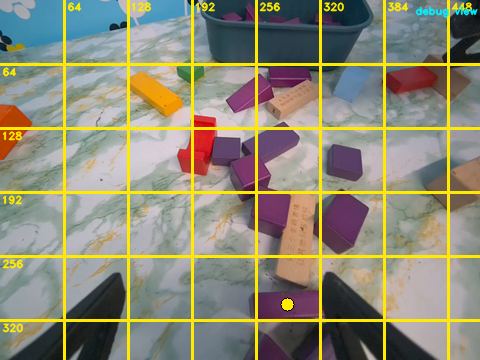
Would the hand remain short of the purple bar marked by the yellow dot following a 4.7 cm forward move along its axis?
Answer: nope
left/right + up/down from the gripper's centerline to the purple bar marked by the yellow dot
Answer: 4.6 cm to the right; 5.0 cm down
